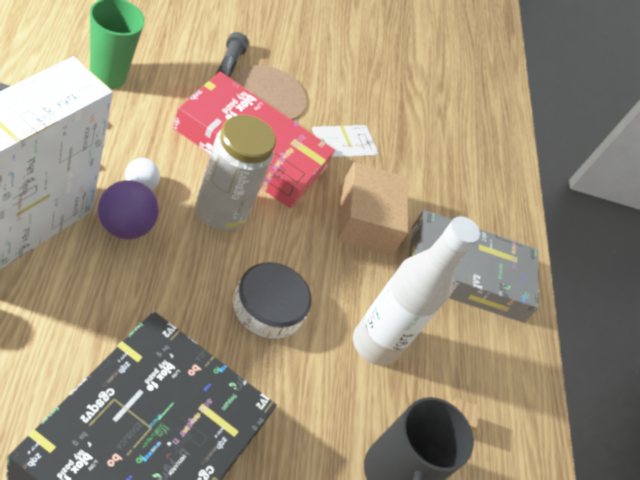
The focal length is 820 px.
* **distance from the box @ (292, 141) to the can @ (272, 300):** 24.2 centimeters
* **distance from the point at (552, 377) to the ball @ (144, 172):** 55.5 centimeters
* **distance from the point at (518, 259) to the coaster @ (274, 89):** 40.8 centimeters
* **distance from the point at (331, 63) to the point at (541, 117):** 151.6 centimeters
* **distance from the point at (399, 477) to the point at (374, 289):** 26.4 centimeters
